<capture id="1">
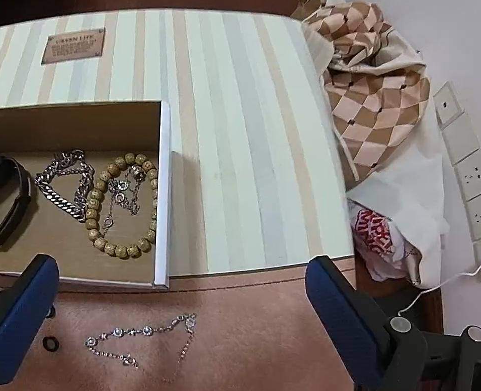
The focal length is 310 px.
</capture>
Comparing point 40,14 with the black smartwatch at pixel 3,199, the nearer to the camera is the black smartwatch at pixel 3,199.
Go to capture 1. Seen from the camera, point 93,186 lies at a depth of 238 millimeters.
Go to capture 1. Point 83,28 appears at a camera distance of 297 millimeters.
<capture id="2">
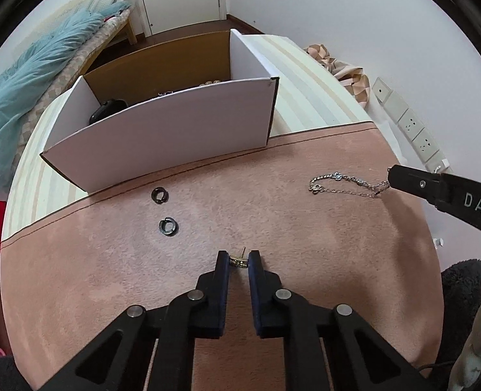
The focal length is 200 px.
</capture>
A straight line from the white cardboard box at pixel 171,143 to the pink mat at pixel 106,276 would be 116 millimeters long.
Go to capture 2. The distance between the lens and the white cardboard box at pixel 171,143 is 135 millimeters.
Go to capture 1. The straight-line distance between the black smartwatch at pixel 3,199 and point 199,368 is 221 millimeters.
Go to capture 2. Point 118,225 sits 139 millimeters from the camera.
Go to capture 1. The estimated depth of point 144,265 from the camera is 225 millimeters.
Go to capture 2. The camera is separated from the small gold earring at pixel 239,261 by 128 millimeters.
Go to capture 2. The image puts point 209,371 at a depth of 93 millimeters.
